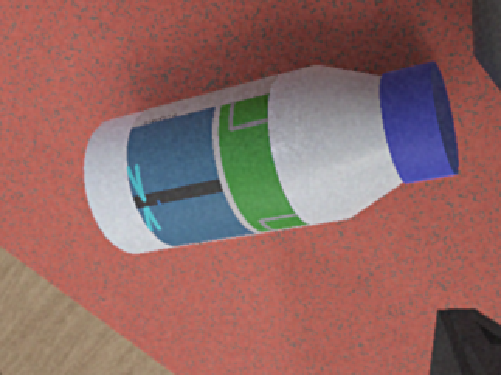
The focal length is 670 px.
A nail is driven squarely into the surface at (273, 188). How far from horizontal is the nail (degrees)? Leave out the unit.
89

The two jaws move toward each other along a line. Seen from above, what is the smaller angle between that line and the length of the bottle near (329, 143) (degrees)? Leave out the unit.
21

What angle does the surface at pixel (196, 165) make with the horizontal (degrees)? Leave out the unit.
29

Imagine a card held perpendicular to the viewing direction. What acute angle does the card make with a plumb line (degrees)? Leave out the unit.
54

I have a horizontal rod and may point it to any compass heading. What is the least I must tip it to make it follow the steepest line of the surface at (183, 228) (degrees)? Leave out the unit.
21

